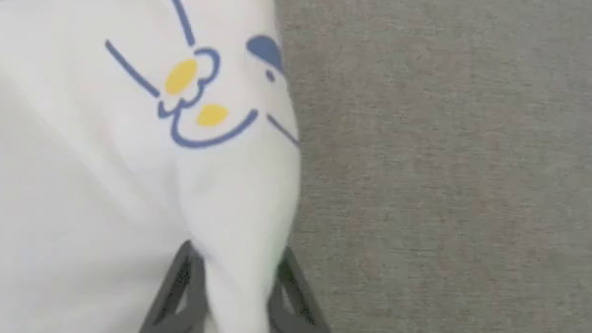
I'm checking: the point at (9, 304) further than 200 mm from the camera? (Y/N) N.
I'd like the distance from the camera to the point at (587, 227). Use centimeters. 20.7 cm.
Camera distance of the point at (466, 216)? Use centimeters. 19.2 cm.
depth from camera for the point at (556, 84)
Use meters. 0.232 m.
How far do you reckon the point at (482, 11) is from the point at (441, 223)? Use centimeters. 11.2 cm.
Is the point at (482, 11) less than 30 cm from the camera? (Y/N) Y.
